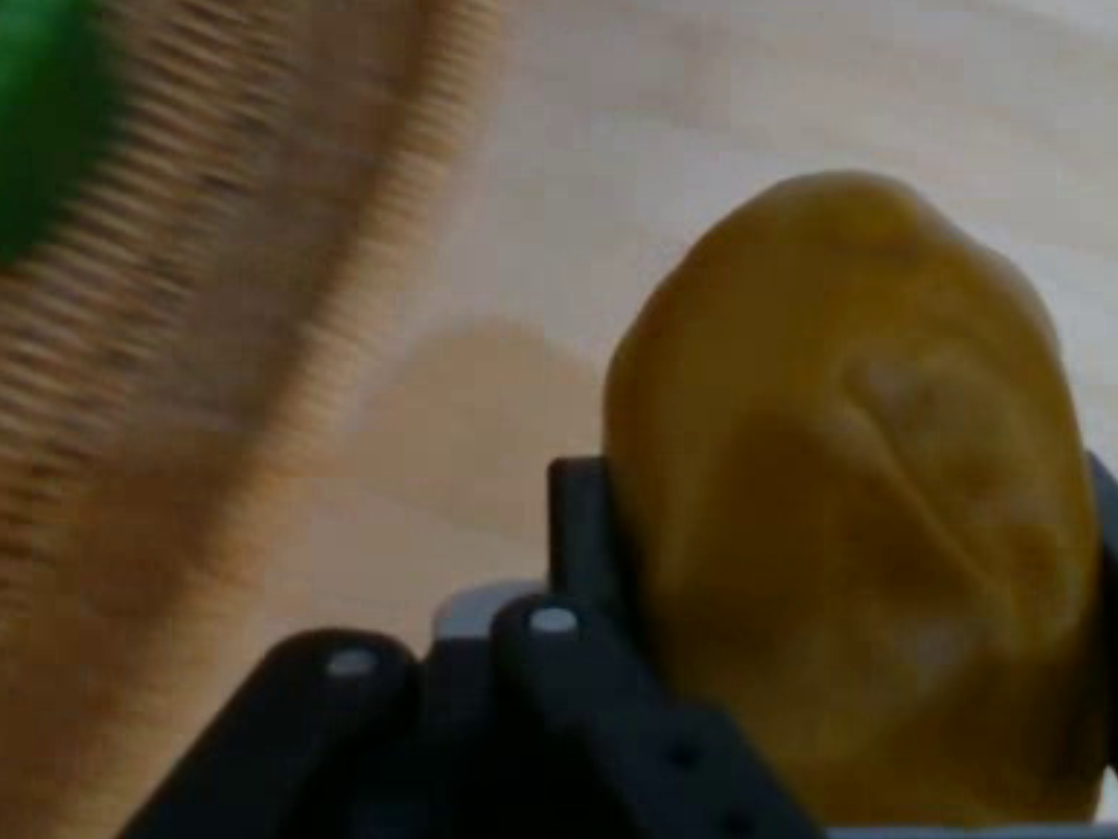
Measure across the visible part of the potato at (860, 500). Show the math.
Actual size ≈ 4.1 cm
Edges: (617, 508), (1094, 493)
Size in the image = √((1094 - 617)² + (508 - 493)²) = 477 px
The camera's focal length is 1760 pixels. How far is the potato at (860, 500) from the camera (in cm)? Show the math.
Depth = focal length × actual size / size in the image = 1760 × 4.1 / 477 = 15.1 cm
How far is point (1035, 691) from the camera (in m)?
0.14
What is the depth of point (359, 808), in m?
0.13
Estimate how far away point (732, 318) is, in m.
0.16
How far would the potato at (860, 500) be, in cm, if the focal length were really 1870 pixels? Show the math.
Depth = focal length × actual size / size in the image = 1870 × 4.1 / 477 = 16.1 cm
